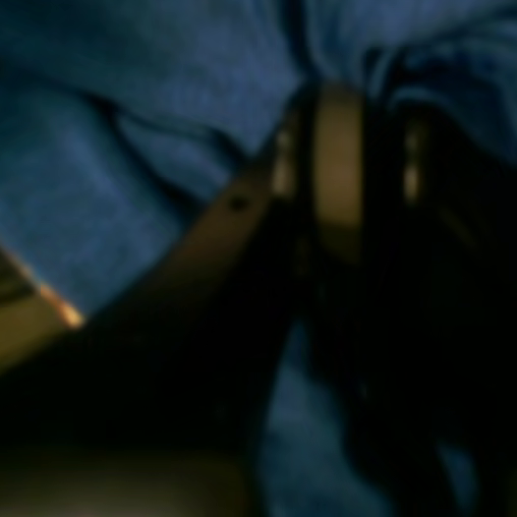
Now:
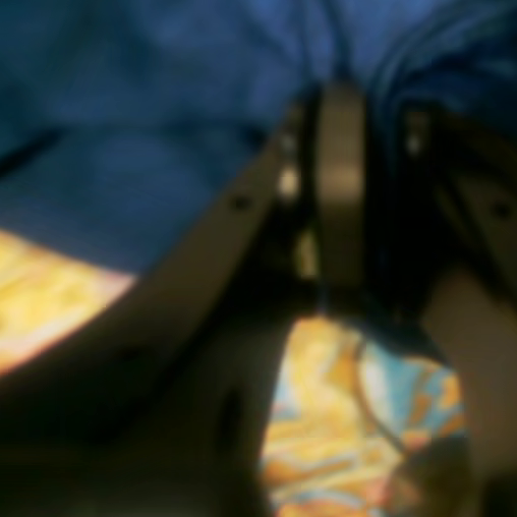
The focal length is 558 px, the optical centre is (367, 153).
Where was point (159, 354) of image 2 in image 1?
on the gripper
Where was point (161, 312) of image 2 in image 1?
on the gripper
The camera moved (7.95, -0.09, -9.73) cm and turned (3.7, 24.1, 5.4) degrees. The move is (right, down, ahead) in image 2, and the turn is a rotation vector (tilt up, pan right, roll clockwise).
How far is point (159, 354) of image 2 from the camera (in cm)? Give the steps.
Match in image 1: it moves with the camera, so can't triangulate
Estimated depth ≈ 5.6 cm
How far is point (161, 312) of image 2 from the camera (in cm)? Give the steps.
Match in image 1: it moves with the camera, so can't triangulate
Estimated depth ≈ 6.2 cm
